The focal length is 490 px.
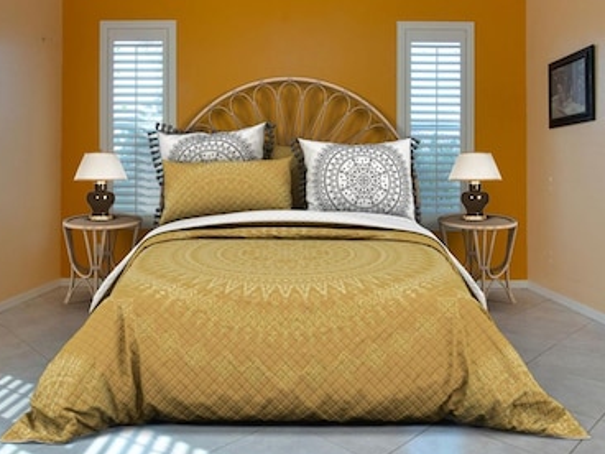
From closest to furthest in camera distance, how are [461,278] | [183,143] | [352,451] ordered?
[352,451] < [461,278] < [183,143]

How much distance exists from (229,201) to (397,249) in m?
1.07

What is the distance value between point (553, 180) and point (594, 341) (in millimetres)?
1260

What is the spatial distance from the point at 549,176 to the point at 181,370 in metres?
3.00

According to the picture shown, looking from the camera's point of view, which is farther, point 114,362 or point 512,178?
point 512,178

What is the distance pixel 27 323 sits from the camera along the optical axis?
294 cm

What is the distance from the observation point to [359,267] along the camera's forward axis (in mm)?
1904

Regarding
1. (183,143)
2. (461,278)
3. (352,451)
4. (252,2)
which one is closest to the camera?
(352,451)

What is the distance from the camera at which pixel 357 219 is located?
245cm

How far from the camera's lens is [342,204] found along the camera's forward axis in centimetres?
290

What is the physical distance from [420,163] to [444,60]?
2.70ft

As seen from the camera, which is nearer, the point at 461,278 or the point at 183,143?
the point at 461,278

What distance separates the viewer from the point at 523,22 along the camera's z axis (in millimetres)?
3777

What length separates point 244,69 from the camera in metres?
3.74

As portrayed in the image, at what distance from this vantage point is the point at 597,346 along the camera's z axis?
8.69 ft

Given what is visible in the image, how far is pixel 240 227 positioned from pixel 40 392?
1094 millimetres

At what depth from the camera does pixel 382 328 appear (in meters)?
1.72

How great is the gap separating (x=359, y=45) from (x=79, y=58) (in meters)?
2.18

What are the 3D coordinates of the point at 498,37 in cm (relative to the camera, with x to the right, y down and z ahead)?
(152, -148, 377)

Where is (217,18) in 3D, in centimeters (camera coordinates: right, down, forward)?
(-65, -161, 369)

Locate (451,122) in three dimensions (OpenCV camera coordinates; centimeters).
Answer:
(114, -81, 379)

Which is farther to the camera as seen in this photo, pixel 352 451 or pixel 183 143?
pixel 183 143

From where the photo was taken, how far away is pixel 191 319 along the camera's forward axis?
1705 mm
